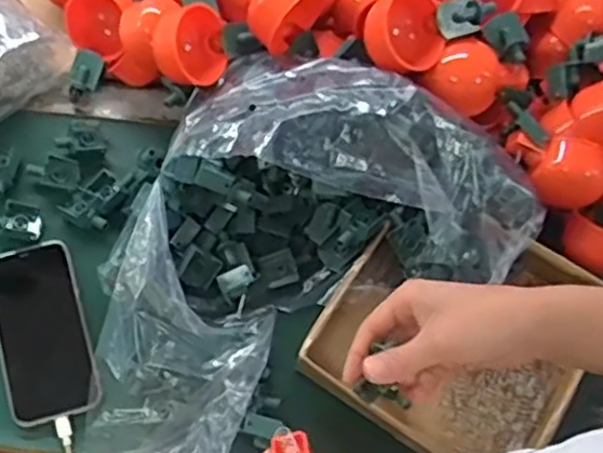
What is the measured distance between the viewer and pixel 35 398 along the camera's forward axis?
1.861 ft

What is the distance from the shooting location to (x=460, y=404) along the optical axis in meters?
0.590

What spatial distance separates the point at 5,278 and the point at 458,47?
16.43 inches

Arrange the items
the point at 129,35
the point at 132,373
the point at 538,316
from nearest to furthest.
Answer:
1. the point at 538,316
2. the point at 132,373
3. the point at 129,35

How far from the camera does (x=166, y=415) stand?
1.842 ft

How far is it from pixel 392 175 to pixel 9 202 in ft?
1.055

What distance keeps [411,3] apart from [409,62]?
0.158 feet

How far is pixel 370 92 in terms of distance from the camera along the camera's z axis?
571 mm

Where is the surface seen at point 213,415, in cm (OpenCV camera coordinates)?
(-6.8, 14.6, 56.0)

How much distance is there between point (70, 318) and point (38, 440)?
0.100 m

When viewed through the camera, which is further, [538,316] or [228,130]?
[228,130]

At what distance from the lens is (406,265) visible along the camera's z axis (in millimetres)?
600

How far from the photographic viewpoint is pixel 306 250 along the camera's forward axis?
24.99 inches

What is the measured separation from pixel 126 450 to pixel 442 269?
28.4 centimetres

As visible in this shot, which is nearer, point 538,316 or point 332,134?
point 538,316

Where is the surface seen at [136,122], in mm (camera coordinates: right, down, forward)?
(-152, -96, 678)

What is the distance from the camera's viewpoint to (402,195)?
1.841 ft

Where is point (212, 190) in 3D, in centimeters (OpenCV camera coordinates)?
(-7.1, -2.8, 58.6)

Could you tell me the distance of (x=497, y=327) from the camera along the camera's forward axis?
1.504 feet

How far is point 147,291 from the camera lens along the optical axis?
569 mm

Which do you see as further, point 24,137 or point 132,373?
point 24,137

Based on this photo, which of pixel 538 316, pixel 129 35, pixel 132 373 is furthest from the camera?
pixel 129 35

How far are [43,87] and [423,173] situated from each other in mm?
354
